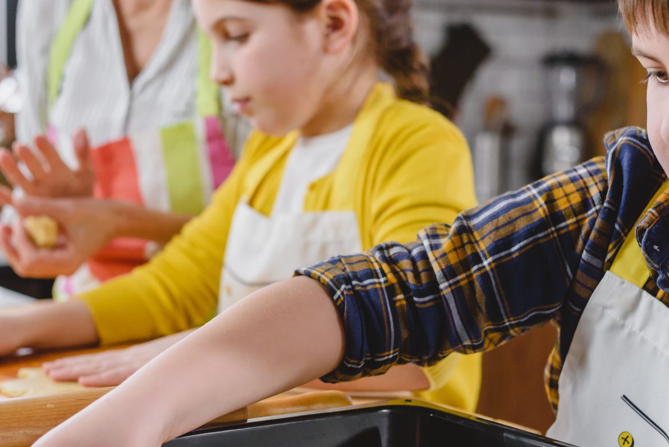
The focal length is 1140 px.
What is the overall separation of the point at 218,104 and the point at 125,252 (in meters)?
0.26

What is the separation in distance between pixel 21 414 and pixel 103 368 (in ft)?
1.14

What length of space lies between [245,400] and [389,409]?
12 centimetres

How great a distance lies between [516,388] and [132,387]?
1.10 m

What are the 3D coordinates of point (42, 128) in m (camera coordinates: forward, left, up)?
(1.94, 0.50, 0.16)

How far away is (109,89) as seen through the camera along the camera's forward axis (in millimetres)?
1776

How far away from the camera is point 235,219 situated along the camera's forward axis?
4.86 feet

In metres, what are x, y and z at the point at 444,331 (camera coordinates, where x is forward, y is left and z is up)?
(0.94, -0.09, -0.09)

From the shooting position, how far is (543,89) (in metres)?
3.96

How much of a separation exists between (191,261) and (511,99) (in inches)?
102

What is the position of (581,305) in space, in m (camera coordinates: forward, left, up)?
(0.98, -0.21, -0.07)

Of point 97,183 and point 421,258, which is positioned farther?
point 97,183

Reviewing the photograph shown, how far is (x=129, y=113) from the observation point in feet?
5.71

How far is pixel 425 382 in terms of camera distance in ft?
3.74

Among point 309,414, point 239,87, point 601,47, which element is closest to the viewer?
point 309,414

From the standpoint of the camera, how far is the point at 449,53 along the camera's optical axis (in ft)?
12.2

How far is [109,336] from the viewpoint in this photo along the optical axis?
1.37 m

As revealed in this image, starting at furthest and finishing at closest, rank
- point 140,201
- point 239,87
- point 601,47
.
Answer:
point 601,47 > point 140,201 > point 239,87

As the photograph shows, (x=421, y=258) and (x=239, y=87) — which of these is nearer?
(x=421, y=258)

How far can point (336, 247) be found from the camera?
1.34 meters

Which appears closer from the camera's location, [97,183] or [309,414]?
[309,414]

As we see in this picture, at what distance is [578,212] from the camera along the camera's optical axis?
982mm

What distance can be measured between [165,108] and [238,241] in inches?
13.9
